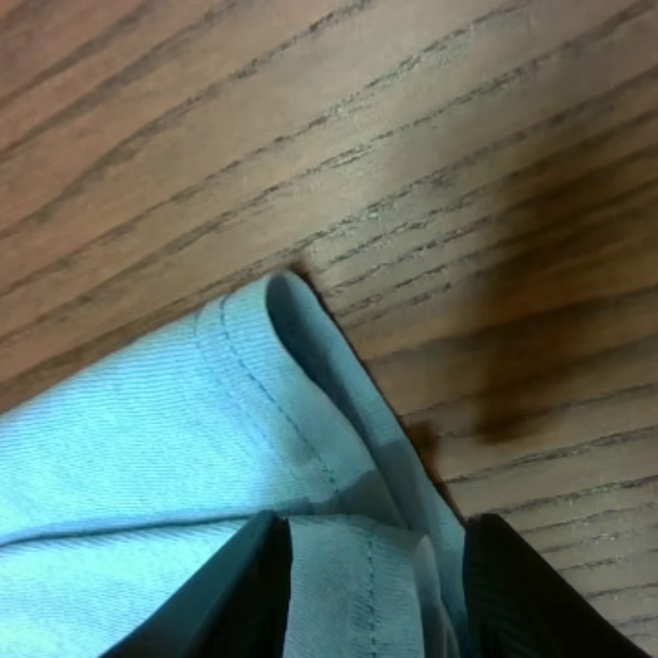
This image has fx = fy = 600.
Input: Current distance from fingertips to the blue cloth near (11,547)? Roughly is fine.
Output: 4 inches
